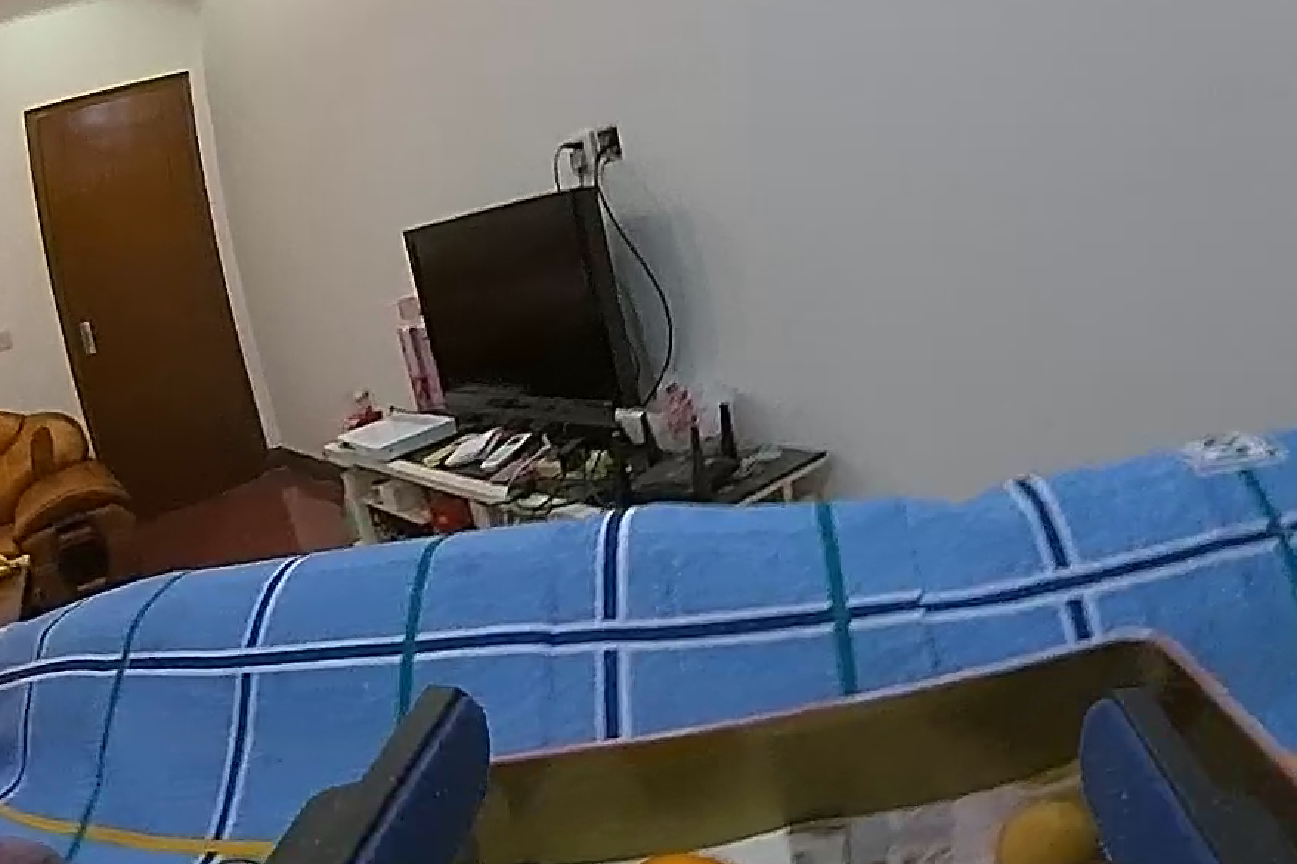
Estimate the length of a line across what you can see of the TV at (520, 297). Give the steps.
Actual span ≈ 43.2 cm
Edges: (499, 206), (543, 397)
Apparent span = √((543 − 499)² + (397 − 206)²) = 196 px
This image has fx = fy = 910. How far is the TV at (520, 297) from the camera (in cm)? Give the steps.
Distance = focal length × actual span / apparent span = 910 × 43.2 / 196 = 200.6 cm
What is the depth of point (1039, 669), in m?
0.237
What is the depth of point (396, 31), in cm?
218.9
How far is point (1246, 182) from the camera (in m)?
1.004
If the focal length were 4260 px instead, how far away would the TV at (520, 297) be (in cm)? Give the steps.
Distance = focal length × actual span / apparent span = 4260 × 43.2 / 196 = 938.9 cm
